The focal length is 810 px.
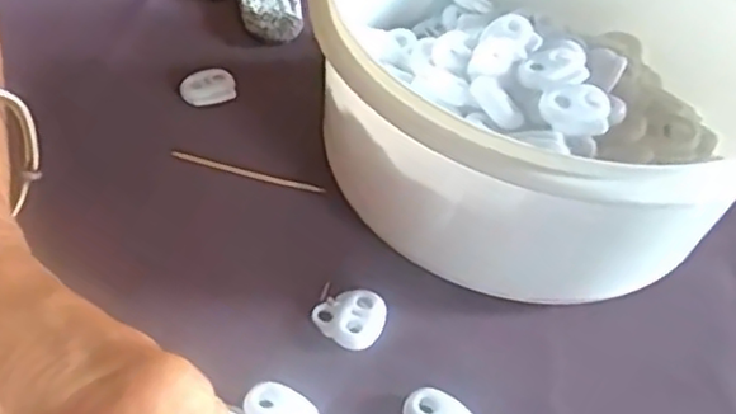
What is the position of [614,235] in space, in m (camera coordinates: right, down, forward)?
(0.070, 0.008, 0.237)

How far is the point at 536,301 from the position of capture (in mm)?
272

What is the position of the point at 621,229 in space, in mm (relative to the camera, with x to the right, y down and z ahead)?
(70, 6, 233)

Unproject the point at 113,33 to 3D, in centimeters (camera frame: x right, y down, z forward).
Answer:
(-11.3, -7.7, 35.1)

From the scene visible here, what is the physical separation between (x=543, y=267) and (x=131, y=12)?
22.3cm

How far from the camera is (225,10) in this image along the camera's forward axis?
373 millimetres

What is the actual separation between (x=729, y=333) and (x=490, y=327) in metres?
0.083

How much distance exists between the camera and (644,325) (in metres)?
0.281

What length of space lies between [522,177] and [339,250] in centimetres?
8.8

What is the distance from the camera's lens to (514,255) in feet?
0.827

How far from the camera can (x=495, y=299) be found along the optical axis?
0.277 metres

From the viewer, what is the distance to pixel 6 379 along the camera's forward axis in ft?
0.502

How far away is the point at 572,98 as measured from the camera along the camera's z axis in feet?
0.869

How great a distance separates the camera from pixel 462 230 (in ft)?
0.833

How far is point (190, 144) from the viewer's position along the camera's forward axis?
12.17 inches
